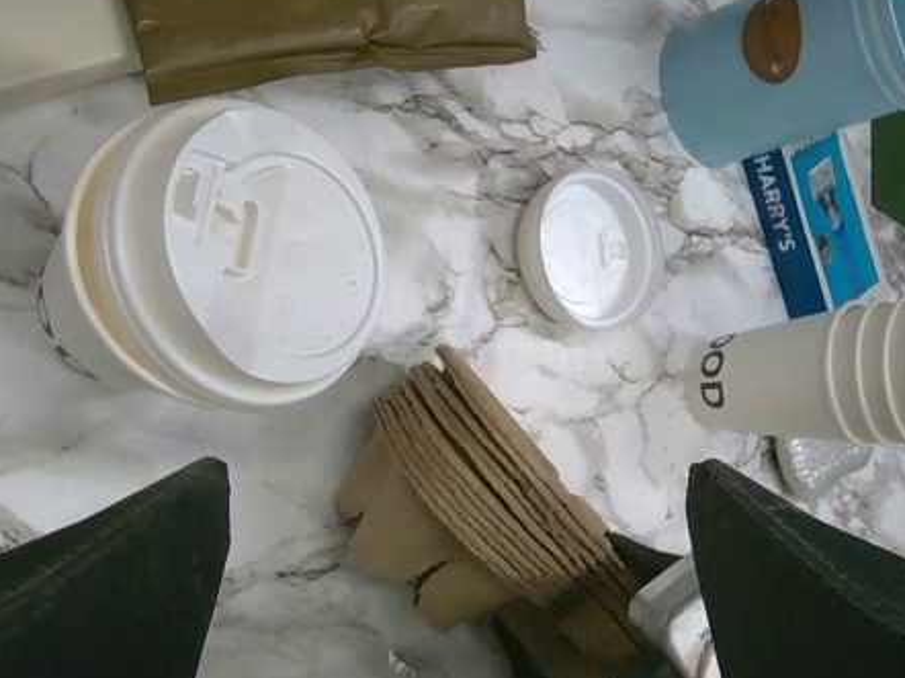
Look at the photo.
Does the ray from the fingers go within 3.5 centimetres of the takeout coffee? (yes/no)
no
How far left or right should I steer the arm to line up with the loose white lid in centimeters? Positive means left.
-6.3
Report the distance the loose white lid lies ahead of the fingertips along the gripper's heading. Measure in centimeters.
26.9
